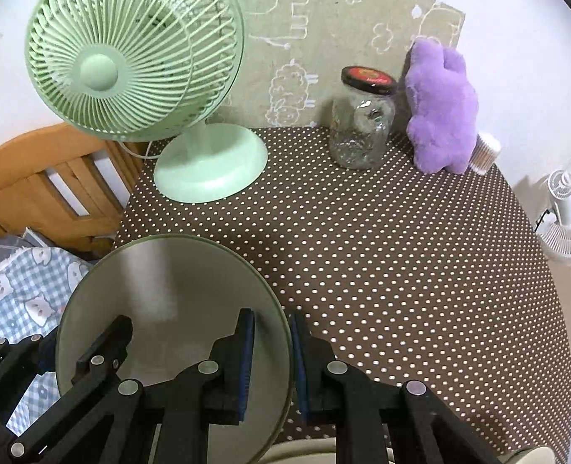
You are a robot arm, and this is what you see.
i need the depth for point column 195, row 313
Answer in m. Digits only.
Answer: 0.140
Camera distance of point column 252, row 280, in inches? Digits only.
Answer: 4.5
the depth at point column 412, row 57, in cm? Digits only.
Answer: 29.6
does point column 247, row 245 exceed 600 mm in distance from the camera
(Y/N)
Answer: N
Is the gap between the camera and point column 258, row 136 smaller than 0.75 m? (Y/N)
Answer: Y
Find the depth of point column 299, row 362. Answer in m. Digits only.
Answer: 0.081
